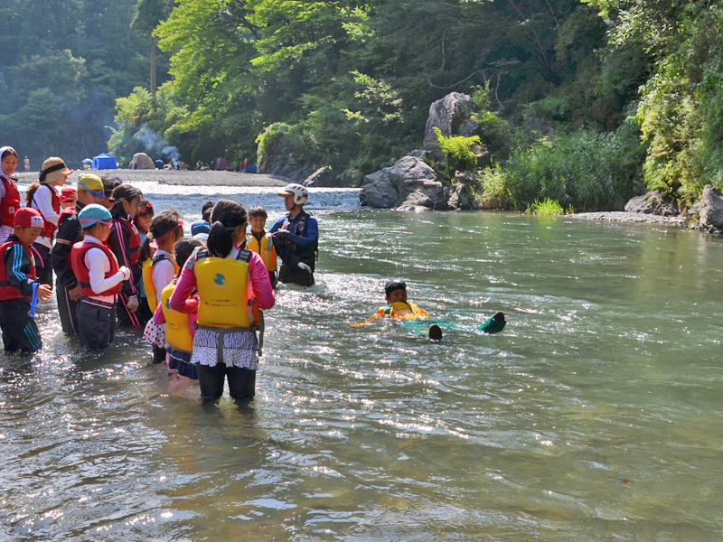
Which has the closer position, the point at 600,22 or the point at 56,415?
the point at 56,415

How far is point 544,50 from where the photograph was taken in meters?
33.3

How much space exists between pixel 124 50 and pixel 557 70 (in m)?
56.8

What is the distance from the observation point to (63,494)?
3805 mm

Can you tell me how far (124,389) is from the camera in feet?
18.2

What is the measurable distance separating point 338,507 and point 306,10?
4228 centimetres

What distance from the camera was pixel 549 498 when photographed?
3.79 m

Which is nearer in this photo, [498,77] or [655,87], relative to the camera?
[655,87]

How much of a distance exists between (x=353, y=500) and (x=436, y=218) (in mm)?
19039

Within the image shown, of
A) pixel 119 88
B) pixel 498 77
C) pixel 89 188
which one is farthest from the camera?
pixel 119 88

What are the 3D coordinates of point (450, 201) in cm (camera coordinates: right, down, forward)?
(334, -259, 2708)

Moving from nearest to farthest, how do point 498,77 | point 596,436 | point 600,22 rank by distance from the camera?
point 596,436, point 600,22, point 498,77

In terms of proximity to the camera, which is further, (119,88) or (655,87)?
(119,88)

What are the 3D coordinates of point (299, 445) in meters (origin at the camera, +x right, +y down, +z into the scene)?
(-0.38, 1.09, 4.48)

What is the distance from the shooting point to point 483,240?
16062 millimetres

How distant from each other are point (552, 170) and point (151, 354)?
20.1 metres

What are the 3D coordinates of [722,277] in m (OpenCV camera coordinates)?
(5.40, 0.10, 10.80)

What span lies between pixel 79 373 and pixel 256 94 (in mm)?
46839

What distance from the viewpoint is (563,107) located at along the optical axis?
29.4 metres

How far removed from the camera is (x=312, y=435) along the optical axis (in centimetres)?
466

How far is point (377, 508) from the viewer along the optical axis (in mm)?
3697

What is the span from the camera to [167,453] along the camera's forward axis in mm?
4340

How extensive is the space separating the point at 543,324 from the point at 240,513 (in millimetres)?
4971
